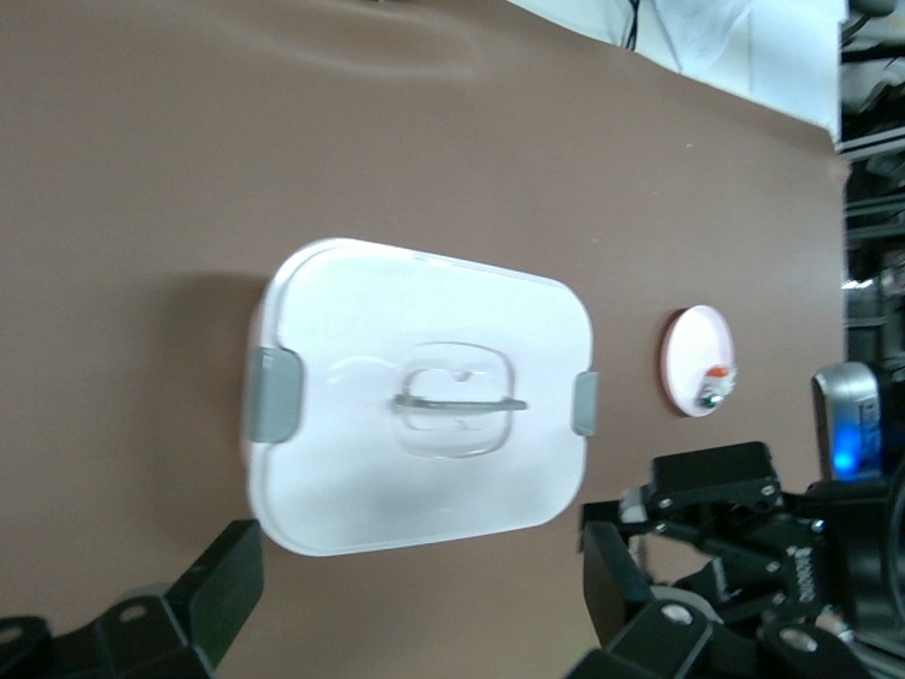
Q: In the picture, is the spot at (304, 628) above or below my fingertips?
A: Below.
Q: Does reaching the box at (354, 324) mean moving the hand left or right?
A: Left.
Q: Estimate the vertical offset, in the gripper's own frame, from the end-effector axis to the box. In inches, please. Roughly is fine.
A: 2 inches up.
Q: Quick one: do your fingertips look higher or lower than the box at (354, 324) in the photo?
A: Lower.
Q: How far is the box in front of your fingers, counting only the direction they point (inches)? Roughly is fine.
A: 10 inches.
